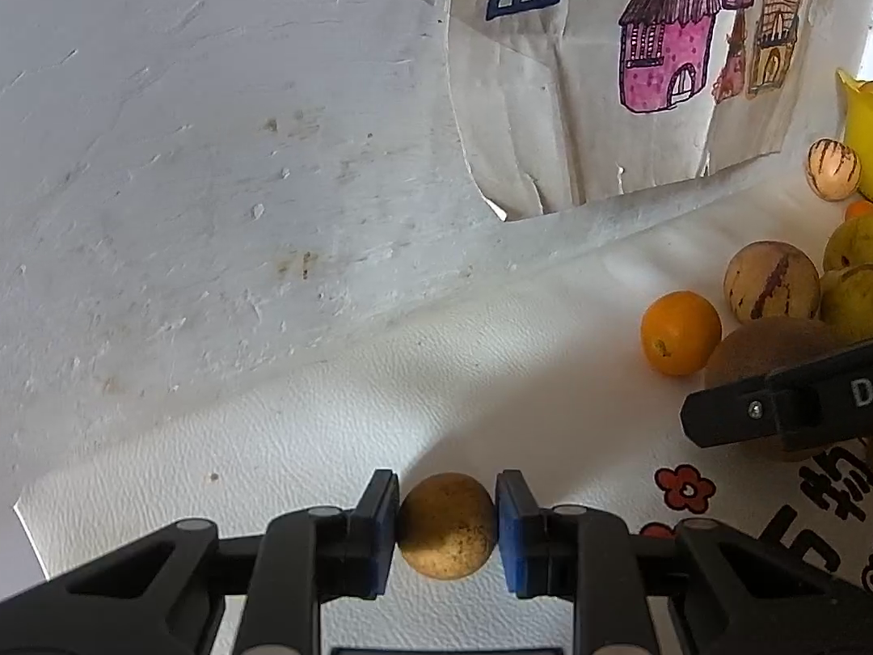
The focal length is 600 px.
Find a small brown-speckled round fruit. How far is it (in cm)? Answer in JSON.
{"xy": [447, 530], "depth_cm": 13.2}
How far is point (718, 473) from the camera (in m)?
0.19
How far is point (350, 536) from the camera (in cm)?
10.6
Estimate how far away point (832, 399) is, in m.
0.12
